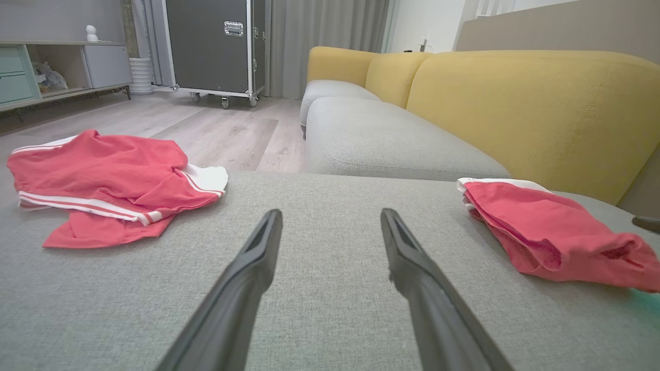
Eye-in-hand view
Operator: How much distance lies between the shelf at pixel (66, 62) and the spot at pixel (341, 72), point to point?
(A) 2.30 m
(B) 5.01 m
Robot: A
Operator: Find the depth of the shelf at pixel (66, 62).
(A) 1.80 m
(B) 0.68 m
(C) 1.11 m
Robot: A
Operator: Which lies at the greater depth: the spot at pixel (157, 279) or the spot at pixel (117, 77)?
(A) the spot at pixel (117, 77)
(B) the spot at pixel (157, 279)
Robot: A
Operator: Depth estimate for the dark wheeled case at pixel (216, 47), please.
(A) 2.20 m
(B) 1.11 m
Robot: A
Operator: the spot at pixel (520, 333) or the spot at pixel (152, 145) nearer to camera
(A) the spot at pixel (152, 145)
(B) the spot at pixel (520, 333)
Robot: B
Operator: Please determine how far apart the dark wheeled case at pixel (216, 47) and the spot at pixel (152, 145) are.
(A) 4.99 m
(B) 2.37 m
(C) 3.44 m
Robot: B
